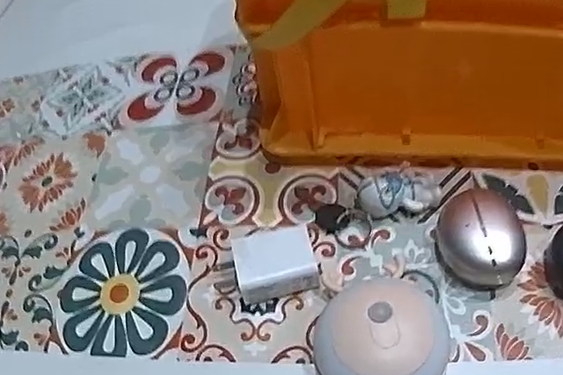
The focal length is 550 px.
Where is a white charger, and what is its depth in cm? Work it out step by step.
Location: (275, 263)
Edges: (234, 277), (313, 253)
Size in pixels = √((313 − 234)² + (277 − 253)²) = 83 px
Physical size ≈ 4.7 cm
Depth = focal length × physical size ÷ size in pixels = 550 × 4.7 ÷ 83 = 31.1 cm
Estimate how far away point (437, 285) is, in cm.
32.4
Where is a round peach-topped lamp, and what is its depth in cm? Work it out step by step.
Location: (382, 356)
Edges: (311, 344), (451, 344)
Size in pixels = 451 − 311 = 140 px
Physical size ≈ 7.3 cm
Depth = focal length × physical size ÷ size in pixels = 550 × 7.3 ÷ 140 = 28.7 cm
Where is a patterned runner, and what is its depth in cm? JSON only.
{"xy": [20, 223], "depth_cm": 37.5}
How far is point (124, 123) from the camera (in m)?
0.421
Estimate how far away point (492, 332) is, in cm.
30.5
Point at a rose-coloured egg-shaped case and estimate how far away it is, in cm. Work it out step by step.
Location: (482, 240)
Edges: (468, 188), (492, 291)
Size in pixels = √((492 − 468)² + (291 − 188)²) = 106 px
Physical size ≈ 6.4 cm
Depth = focal length × physical size ÷ size in pixels = 550 × 6.4 ÷ 106 = 33.2 cm
